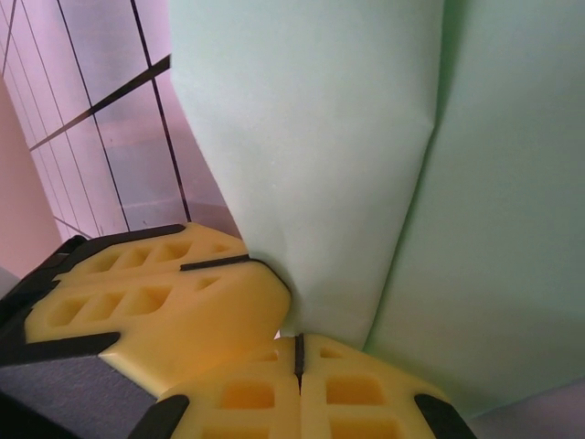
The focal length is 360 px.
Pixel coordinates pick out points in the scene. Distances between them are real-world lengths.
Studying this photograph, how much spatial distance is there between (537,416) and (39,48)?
0.347m

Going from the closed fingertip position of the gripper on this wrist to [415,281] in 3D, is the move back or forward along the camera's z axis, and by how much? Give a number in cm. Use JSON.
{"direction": "back", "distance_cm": 2.0}

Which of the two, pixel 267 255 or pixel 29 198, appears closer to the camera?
pixel 267 255

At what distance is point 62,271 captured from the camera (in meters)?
0.109

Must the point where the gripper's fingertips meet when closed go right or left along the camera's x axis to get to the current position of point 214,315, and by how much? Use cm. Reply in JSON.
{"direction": "left", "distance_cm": 1.9}

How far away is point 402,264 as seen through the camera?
0.244ft

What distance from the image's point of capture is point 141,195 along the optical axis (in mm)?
190

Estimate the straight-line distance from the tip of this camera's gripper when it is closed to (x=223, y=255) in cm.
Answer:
3.3

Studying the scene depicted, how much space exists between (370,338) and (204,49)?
0.242ft

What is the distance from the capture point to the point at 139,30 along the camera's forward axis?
0.132 meters

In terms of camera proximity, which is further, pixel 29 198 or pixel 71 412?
pixel 29 198

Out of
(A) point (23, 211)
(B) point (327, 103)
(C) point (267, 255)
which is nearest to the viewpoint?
(B) point (327, 103)

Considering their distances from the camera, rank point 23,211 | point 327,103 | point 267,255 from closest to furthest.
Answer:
point 327,103, point 267,255, point 23,211

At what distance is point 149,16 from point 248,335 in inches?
4.38

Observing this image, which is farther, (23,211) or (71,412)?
(23,211)

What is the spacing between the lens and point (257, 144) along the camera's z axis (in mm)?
69

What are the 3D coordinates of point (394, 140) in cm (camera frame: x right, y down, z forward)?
(1.7, -1.4, 6.1)

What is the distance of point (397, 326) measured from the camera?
0.265 ft

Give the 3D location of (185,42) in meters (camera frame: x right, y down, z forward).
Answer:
(-0.019, -0.031, 0.062)

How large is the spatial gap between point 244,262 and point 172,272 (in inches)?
0.77

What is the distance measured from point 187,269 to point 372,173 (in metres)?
0.053

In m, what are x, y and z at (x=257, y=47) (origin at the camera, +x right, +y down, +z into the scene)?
(-0.006, -0.029, 0.059)

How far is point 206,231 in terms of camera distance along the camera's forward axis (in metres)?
0.108

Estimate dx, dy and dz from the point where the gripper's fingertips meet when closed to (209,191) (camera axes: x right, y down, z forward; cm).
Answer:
(-3.2, -4.6, 3.6)

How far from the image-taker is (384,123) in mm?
60

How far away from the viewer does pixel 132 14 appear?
0.432 ft
